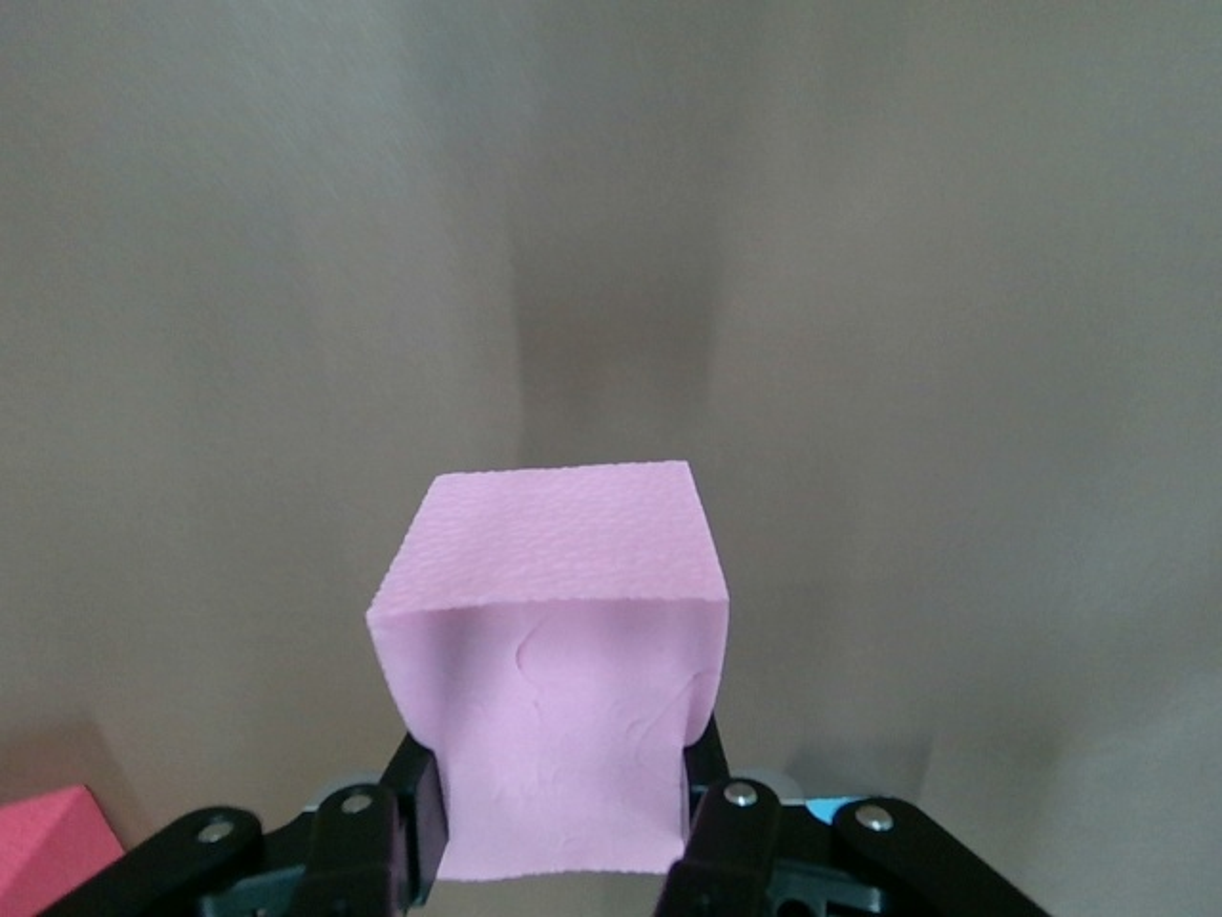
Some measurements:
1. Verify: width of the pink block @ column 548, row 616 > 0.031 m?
Yes.
